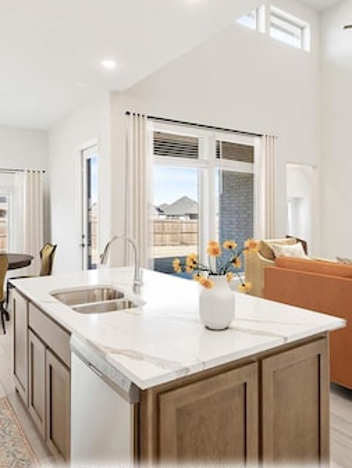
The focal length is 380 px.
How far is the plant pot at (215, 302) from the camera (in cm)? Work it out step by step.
Endpoints: (217, 275), (217, 330)
Actual size ≈ 22.4 cm
Size in the image = 330 − 275 = 55 px
Depth = focal length × actual size ÷ size in the image = 380 × 22.4 ÷ 55 = 154.8 cm
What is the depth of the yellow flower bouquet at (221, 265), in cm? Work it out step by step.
Endpoints: (173, 271), (260, 242)
Actual size ≈ 38.3 cm
Size in the image = √((260 − 173)² + (271 − 242)²) = 92 px
Depth = focal length × actual size ÷ size in the image = 380 × 38.3 ÷ 92 = 158.2 cm
